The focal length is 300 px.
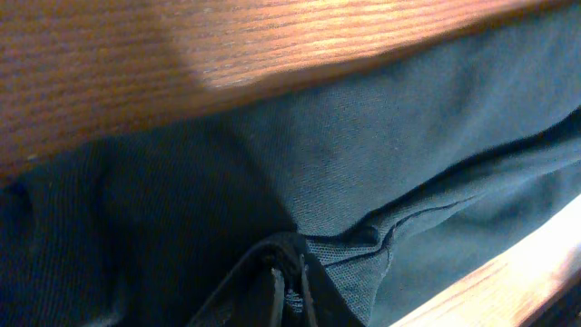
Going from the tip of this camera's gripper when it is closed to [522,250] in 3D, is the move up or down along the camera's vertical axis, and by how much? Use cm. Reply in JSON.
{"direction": "down", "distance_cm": 4.3}

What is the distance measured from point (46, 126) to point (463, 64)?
17.6 cm

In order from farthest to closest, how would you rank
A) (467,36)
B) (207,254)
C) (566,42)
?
(566,42) → (467,36) → (207,254)

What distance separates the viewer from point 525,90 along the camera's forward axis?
0.562 ft

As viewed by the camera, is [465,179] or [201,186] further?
[465,179]

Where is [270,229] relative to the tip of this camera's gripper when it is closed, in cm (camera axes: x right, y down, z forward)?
(-0.8, -0.7, 2.4)

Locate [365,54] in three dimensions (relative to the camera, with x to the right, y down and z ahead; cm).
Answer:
(3.3, -4.9, 13.3)

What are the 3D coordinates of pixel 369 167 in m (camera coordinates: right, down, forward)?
(0.036, 0.002, 0.137)

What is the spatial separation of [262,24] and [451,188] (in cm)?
12.9

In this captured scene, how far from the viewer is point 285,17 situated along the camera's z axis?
112 millimetres

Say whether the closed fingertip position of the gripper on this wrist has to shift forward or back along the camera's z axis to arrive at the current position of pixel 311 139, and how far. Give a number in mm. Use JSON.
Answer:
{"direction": "forward", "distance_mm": 27}

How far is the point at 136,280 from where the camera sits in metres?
0.101

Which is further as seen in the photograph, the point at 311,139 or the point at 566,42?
the point at 566,42

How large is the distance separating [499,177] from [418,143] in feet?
0.226

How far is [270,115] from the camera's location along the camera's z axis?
0.114 meters

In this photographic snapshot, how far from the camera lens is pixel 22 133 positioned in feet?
0.279

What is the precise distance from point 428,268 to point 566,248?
243 millimetres

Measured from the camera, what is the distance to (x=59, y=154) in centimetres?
9.0

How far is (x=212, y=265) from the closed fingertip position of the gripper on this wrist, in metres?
0.034

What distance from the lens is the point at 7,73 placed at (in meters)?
0.080

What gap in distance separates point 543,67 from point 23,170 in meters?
0.251

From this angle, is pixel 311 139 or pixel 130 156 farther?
pixel 311 139

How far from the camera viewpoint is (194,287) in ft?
0.359

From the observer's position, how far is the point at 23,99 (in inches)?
3.27

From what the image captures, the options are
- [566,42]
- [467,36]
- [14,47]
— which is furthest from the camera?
[566,42]

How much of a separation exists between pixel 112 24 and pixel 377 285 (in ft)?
0.512

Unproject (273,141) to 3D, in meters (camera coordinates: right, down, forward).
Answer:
(-0.007, -0.009, 0.116)
